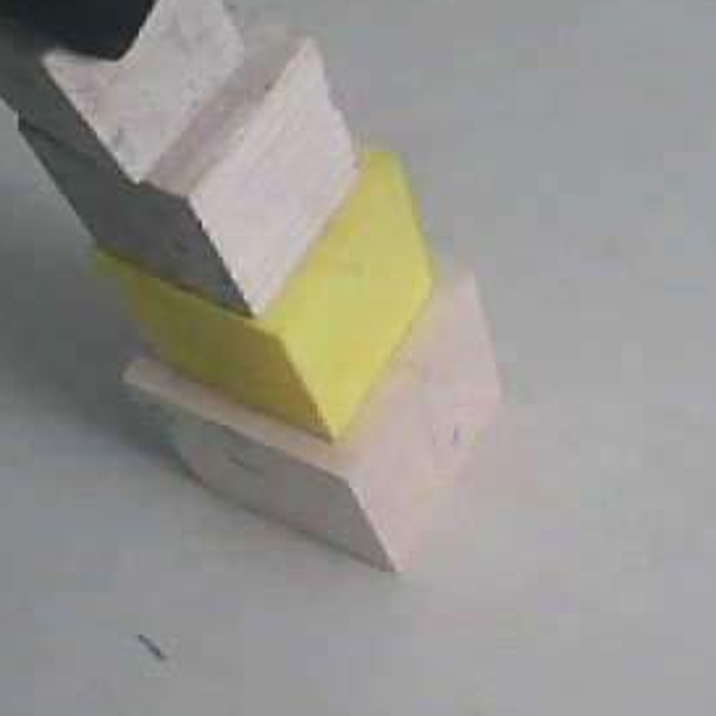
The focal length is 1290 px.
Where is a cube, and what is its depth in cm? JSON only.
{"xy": [365, 491], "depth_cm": 38.8}
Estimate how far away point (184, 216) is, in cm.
28.8
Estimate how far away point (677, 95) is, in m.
0.512
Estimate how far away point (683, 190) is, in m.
0.493
